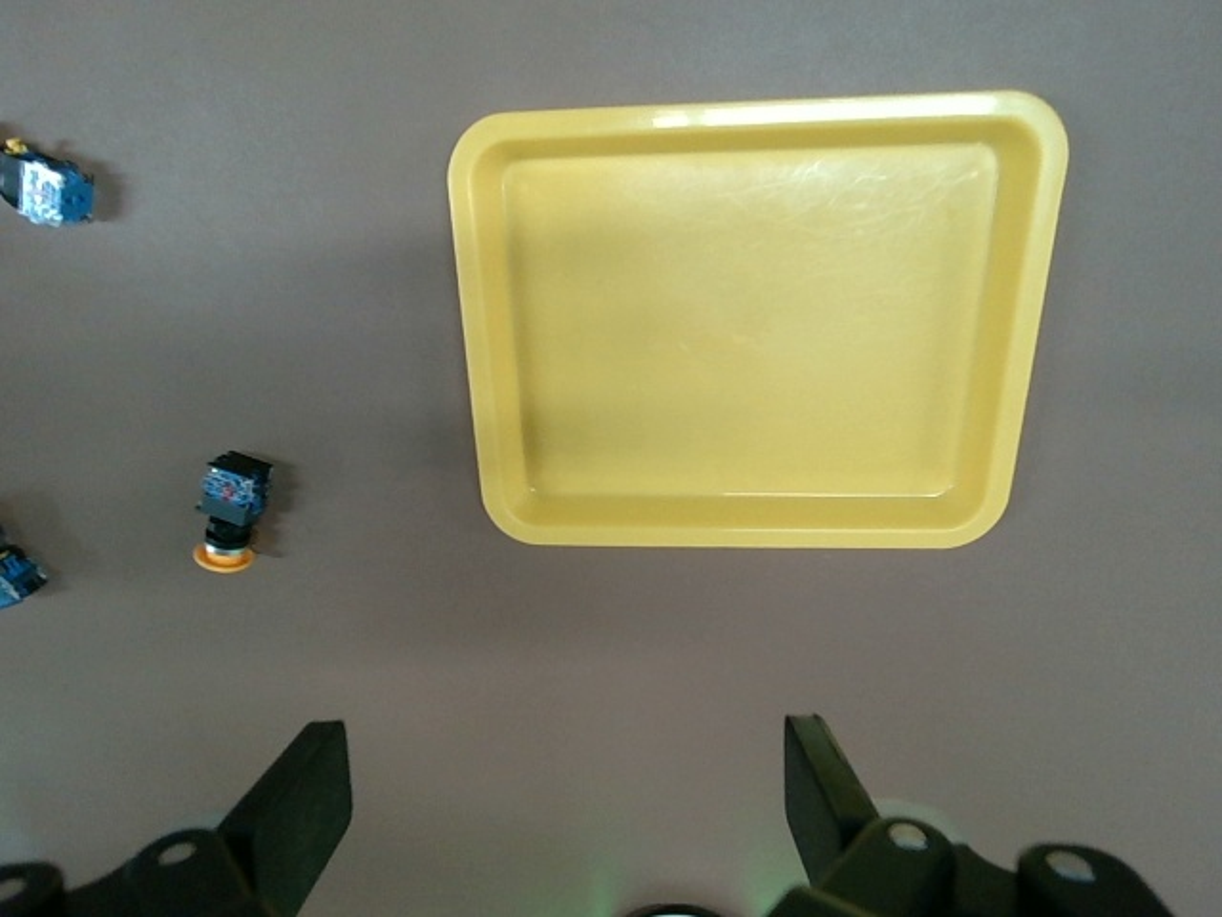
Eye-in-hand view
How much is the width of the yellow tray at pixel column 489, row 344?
33.0 cm.
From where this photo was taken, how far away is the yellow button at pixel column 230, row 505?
50.4 cm.
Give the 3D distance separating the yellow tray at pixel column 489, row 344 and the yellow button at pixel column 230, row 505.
22.0 cm.
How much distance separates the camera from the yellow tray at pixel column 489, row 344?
44.8 cm.
